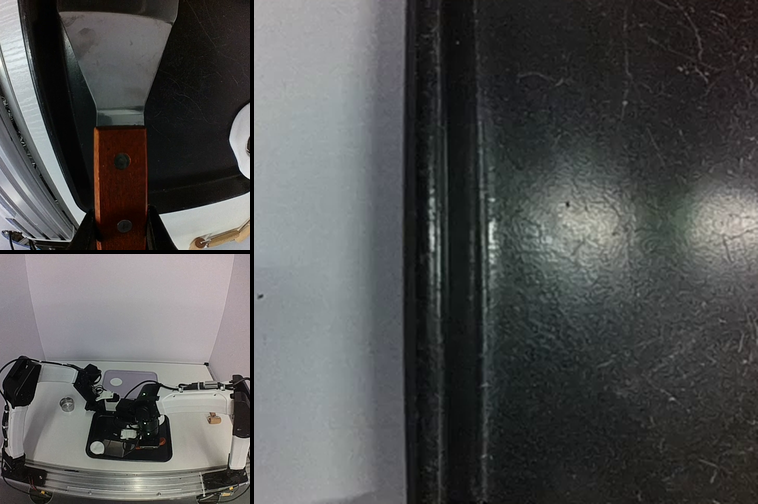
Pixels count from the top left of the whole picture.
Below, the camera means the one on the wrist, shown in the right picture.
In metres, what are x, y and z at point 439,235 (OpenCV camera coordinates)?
(-0.012, -0.003, 0.092)

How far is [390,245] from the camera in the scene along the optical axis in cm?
10.4

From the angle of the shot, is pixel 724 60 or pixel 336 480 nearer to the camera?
pixel 336 480

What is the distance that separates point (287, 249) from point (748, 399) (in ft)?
0.37

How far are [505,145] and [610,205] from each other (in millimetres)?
26

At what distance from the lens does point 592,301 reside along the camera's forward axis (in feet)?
0.36

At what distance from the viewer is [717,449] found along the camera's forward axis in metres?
0.11

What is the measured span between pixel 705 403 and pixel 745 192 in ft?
0.17

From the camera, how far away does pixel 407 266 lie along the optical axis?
100 millimetres

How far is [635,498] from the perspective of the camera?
4.31 inches

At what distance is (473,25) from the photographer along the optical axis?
11.1 cm

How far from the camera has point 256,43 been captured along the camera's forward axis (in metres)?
0.10

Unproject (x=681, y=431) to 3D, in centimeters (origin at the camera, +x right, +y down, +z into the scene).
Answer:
(4.2, 4.1, 11.2)

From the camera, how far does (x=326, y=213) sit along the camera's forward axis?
102 millimetres

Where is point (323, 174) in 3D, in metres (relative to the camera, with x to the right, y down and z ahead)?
(-0.037, -0.016, 0.102)

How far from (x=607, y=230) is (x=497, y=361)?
3.7cm

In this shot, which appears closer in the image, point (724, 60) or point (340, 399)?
point (340, 399)

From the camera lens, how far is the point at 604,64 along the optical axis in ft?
0.38

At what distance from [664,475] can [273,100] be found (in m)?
0.12

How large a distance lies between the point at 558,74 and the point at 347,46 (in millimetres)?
47
